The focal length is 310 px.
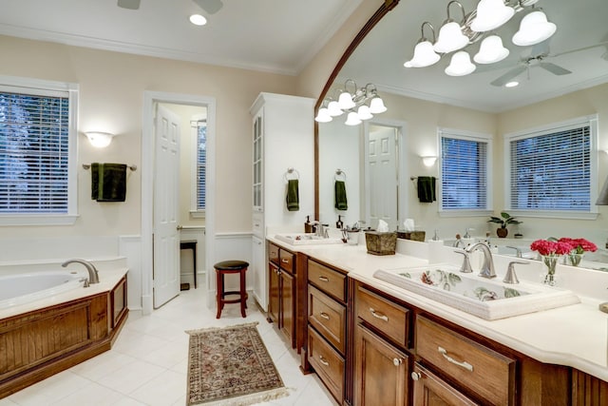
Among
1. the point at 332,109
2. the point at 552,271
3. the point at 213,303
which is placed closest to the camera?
the point at 552,271

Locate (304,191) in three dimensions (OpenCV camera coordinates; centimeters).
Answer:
(1, -12, 328)

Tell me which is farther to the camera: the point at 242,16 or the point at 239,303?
the point at 239,303

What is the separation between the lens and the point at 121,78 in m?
3.29

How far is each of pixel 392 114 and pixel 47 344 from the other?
2924 mm

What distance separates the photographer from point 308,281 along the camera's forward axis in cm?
213

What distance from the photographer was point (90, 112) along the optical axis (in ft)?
10.5

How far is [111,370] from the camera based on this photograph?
227 centimetres

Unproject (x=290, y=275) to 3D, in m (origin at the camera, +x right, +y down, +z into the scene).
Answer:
(-0.11, 0.56, 2.39)

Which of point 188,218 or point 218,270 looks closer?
point 218,270

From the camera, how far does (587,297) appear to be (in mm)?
1108

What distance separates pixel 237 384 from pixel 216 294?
1.61 m

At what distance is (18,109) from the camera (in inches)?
121

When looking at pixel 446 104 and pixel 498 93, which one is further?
pixel 446 104

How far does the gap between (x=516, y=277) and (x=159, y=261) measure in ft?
11.3

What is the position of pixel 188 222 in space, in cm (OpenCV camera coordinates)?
(-177, 31, 469)

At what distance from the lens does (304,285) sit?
2.18 m

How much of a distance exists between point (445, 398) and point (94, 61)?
13.3 feet

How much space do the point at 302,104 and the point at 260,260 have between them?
68.5 inches

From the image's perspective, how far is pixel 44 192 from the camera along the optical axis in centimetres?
310

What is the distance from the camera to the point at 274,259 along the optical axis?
9.29 ft

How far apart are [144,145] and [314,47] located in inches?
83.8

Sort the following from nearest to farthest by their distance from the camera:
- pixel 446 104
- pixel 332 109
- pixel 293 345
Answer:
pixel 446 104, pixel 293 345, pixel 332 109
